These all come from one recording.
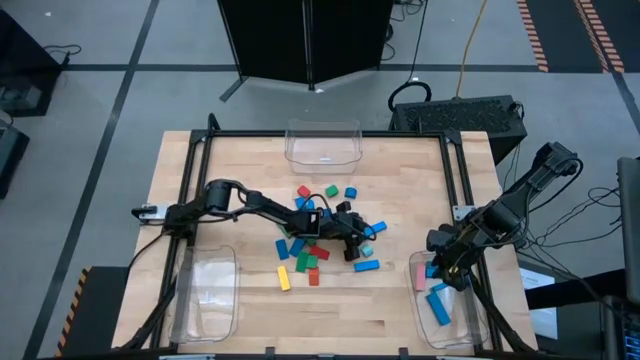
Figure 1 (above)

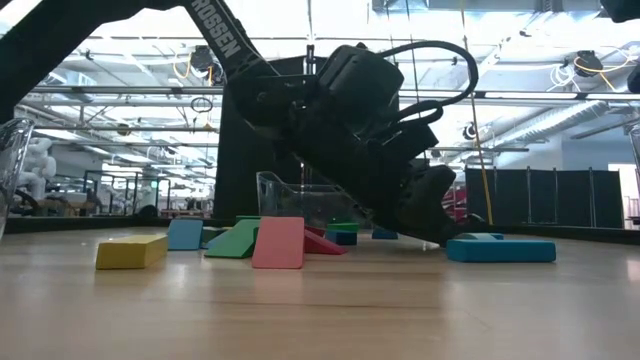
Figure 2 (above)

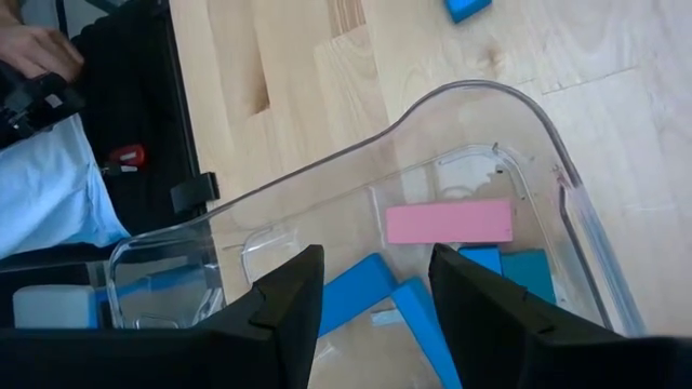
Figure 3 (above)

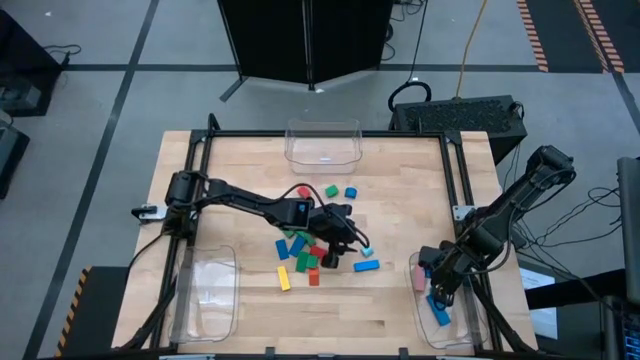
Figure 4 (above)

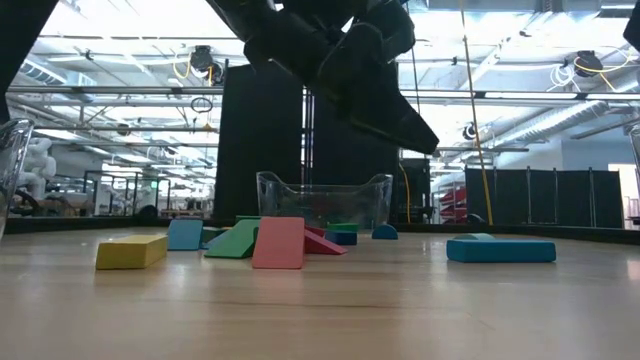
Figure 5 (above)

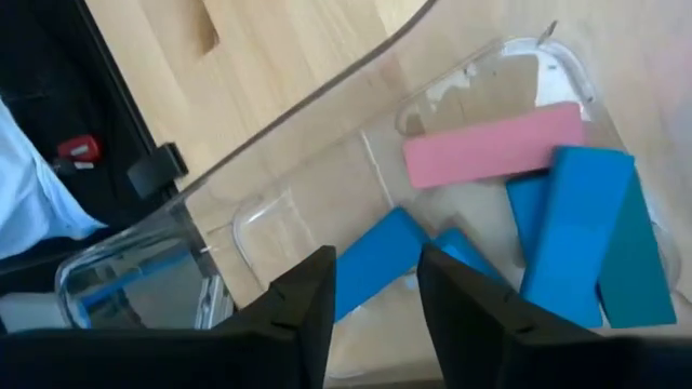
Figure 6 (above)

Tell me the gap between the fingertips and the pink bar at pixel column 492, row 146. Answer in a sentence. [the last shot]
That's about 83mm.
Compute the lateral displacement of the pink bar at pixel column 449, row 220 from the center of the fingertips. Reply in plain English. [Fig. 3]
50mm right to line up with the pink bar at pixel column 449, row 220.
